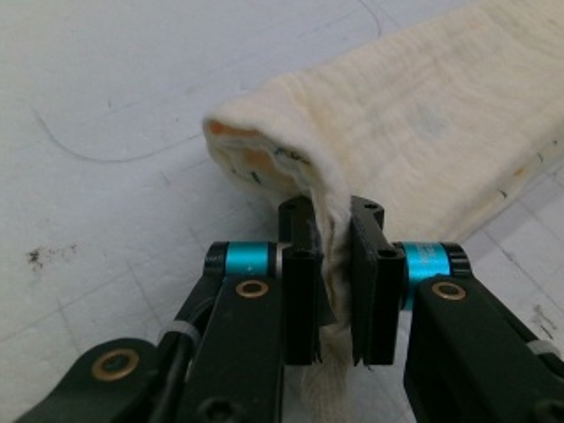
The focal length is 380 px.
Query: closest to cam between pixel [416, 25] and pixel [333, 333]? Answer in JSON.
Result: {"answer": "pixel [333, 333]"}
Query: What's the z-distance of pixel [501, 157] from the camera? (in millimeters) Answer in JSON.
Result: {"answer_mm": 121}
Query: How long would a straight line from pixel [501, 157] to pixel [416, 25] be? (in millimeters) Answer in JSON.
Result: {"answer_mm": 60}
